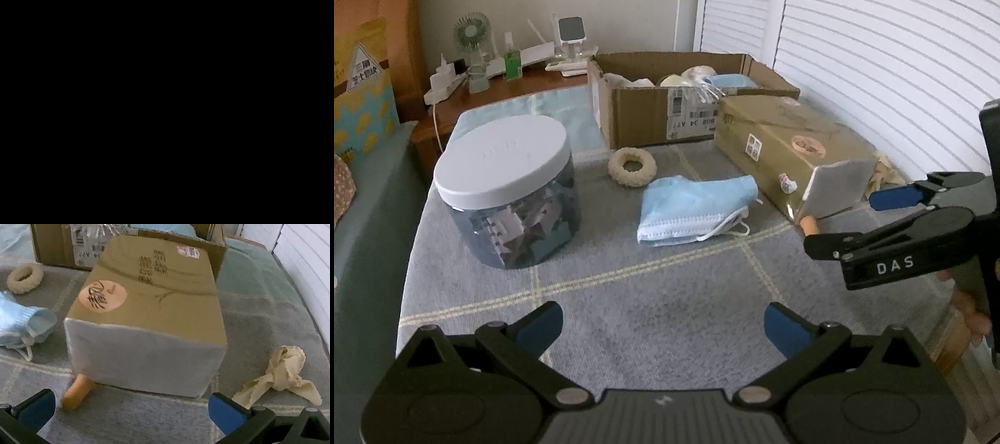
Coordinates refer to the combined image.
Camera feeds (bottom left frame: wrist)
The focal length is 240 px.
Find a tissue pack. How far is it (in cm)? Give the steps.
Position in the image: (151, 316)
Endpoints: (74, 301), (224, 328)
Size in the image = sqrt((224 - 74)^2 + (328 - 301)^2) = 152 px
Physical size ≈ 9.2 cm
Distance from the camera = focal length * physical size / size in the image = 240 * 9.2 / 152 = 14.5 cm
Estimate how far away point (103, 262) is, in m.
0.174
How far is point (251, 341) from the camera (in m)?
0.209
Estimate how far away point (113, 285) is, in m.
0.151
